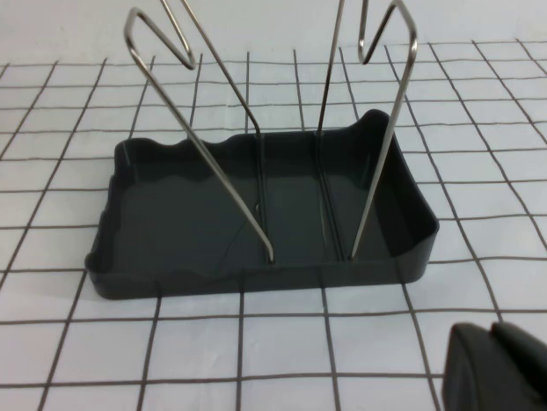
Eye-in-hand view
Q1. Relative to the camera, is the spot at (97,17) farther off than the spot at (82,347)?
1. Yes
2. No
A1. 1

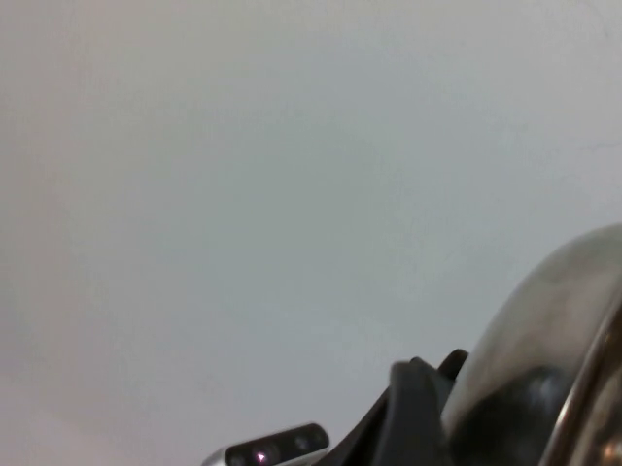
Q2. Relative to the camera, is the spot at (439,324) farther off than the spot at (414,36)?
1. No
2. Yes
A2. 2

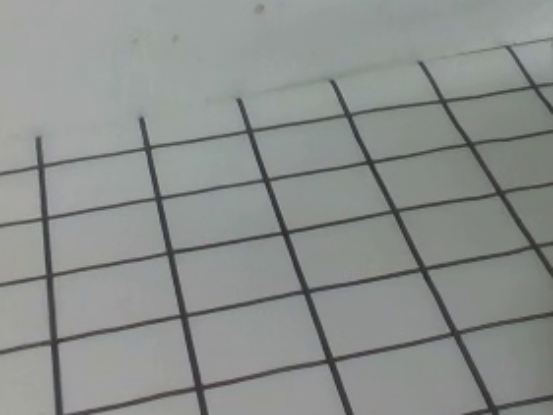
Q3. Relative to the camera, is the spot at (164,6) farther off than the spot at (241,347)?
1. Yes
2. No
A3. 1

